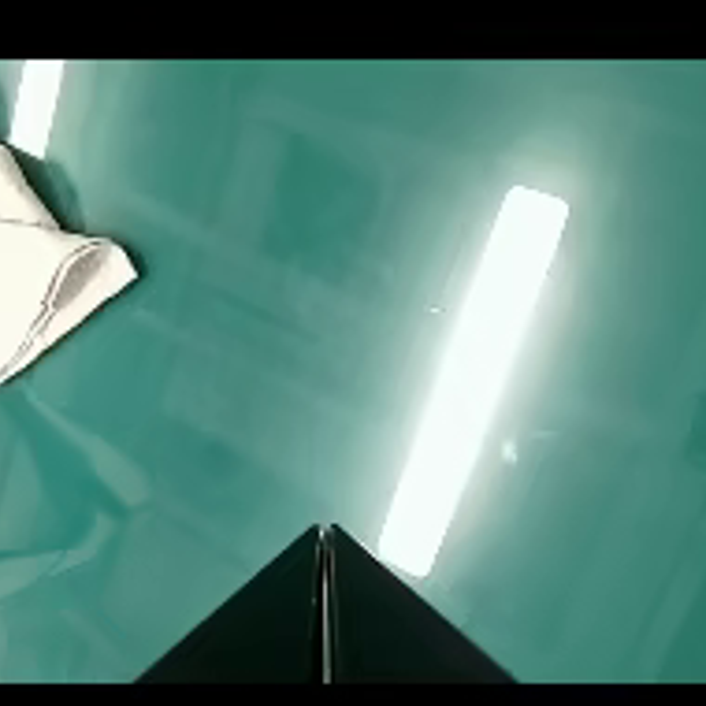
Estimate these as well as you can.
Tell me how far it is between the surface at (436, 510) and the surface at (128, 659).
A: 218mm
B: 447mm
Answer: A
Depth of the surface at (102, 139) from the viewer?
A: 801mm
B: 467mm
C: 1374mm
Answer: B
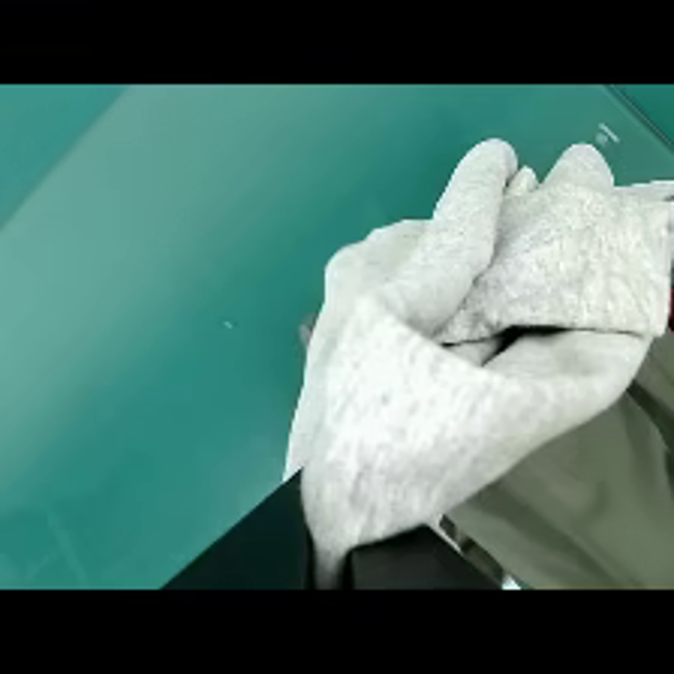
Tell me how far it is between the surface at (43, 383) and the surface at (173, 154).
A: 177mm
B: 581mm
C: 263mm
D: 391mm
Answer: C
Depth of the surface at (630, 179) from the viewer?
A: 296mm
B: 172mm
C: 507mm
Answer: C
